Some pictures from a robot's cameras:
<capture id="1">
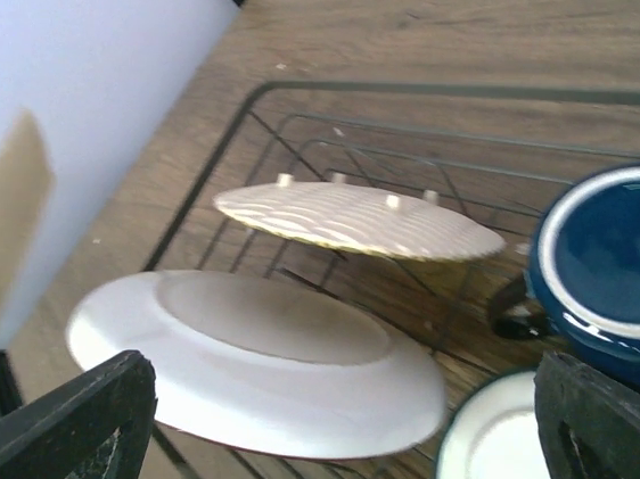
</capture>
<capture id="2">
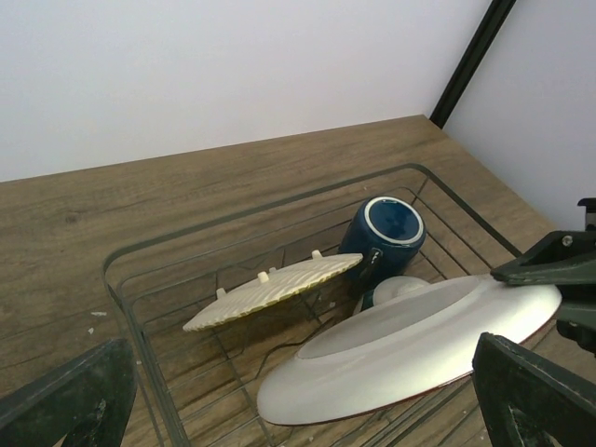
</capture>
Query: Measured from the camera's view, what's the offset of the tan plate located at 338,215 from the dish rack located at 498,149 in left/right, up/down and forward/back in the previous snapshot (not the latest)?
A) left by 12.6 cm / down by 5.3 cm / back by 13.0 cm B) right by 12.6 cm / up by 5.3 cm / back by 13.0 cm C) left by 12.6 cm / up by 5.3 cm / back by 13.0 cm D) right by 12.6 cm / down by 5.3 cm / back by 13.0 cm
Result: A)
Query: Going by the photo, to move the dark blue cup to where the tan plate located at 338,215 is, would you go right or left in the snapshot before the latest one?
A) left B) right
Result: A)
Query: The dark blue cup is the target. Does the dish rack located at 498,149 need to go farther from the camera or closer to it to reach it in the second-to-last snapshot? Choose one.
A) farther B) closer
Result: B)
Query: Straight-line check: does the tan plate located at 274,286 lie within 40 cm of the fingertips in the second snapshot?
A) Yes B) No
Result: A)
